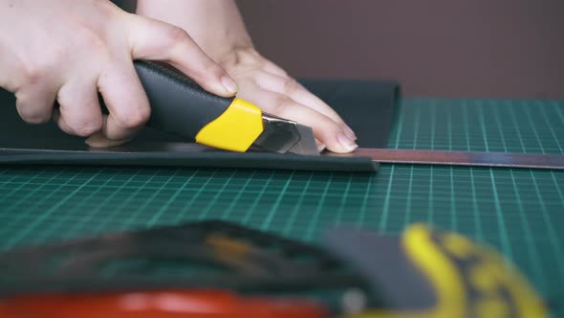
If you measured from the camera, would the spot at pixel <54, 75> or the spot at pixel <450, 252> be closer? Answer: The spot at pixel <450, 252>.
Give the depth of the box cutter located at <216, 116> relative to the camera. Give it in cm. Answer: About 61.5 cm.
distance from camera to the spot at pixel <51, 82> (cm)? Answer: About 60.9 cm.
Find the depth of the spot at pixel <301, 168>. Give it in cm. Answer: About 60.6 cm.
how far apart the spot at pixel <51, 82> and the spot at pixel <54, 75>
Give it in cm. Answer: About 0.6 cm.
